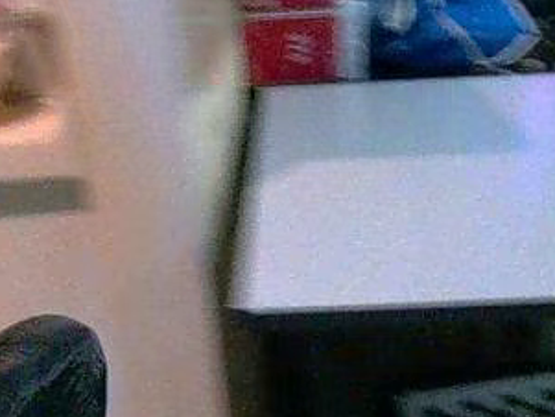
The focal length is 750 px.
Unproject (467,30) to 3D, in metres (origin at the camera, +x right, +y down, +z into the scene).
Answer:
(0.289, -0.268, 1.152)

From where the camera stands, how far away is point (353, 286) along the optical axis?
52.1 cm

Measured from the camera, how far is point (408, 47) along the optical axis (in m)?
1.166

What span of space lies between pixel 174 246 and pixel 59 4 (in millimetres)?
215

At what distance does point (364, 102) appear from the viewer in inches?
38.13

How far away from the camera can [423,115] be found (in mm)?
911

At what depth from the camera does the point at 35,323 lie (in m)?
0.091

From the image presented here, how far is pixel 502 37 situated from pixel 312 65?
0.300 m

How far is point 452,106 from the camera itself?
944 mm

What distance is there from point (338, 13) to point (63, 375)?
1.066m

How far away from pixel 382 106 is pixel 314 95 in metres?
0.102

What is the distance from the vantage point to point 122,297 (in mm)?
685

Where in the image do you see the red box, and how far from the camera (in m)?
(294, 4), 1.094 m

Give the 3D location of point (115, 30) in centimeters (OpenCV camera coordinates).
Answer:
(-12.3, -13.5, 58.5)

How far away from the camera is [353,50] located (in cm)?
112.2
